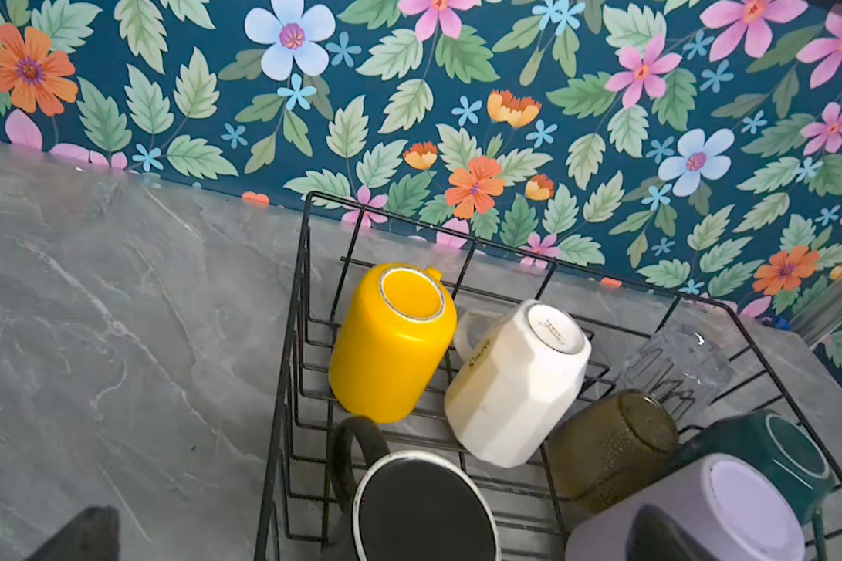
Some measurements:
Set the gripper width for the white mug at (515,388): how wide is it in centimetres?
roughly 8.6 cm

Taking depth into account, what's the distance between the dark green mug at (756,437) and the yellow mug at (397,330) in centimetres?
roughly 26.8 cm

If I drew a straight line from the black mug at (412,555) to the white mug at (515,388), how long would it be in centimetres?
roughly 15.1 cm

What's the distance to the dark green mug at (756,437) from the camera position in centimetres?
roughly 36.7 cm

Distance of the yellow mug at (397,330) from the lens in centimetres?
roughly 35.7 cm

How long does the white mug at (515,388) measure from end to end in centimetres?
roughly 12.6 cm

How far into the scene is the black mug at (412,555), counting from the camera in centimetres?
roughly 25.4 cm

